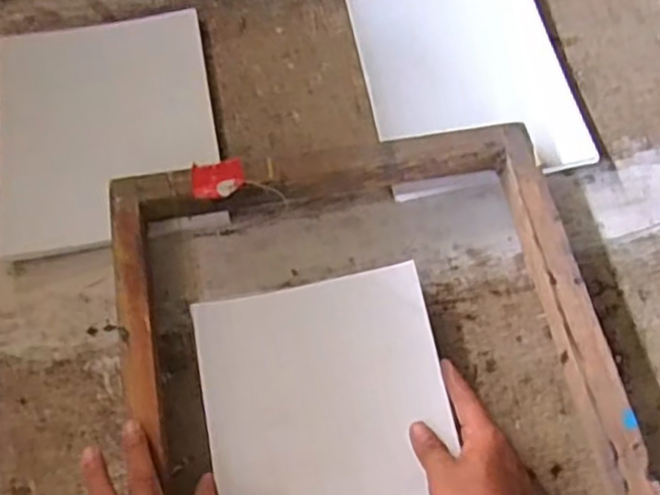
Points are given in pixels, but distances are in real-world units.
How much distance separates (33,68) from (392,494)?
20.94 inches

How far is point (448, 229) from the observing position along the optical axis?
70.4cm

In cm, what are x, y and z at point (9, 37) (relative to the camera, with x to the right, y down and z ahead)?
(-33.3, -21.8, 75.0)

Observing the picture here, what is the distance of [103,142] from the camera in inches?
27.76

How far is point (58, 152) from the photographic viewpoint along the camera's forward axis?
0.692 meters

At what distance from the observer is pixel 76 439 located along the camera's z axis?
0.607m

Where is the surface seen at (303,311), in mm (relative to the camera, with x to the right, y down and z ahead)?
(-23, 56, 641)

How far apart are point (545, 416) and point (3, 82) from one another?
2.007 ft

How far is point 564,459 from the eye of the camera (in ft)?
2.004

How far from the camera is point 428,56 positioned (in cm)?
78.1

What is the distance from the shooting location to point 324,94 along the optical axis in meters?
0.769

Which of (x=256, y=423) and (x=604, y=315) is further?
(x=604, y=315)

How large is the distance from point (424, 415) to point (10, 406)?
0.350 meters

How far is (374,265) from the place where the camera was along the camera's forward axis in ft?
2.237

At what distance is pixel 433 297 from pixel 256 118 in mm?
261

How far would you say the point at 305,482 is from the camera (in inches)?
23.09

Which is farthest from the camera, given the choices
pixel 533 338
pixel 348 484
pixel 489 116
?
pixel 489 116

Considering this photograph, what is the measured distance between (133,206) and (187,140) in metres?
0.107

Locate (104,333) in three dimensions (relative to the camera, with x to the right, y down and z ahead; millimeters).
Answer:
(-202, 76, 648)

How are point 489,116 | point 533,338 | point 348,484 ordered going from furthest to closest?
point 489,116
point 533,338
point 348,484

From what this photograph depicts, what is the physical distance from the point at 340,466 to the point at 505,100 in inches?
16.02

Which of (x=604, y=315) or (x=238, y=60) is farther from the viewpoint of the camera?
(x=238, y=60)

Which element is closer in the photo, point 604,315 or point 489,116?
point 604,315
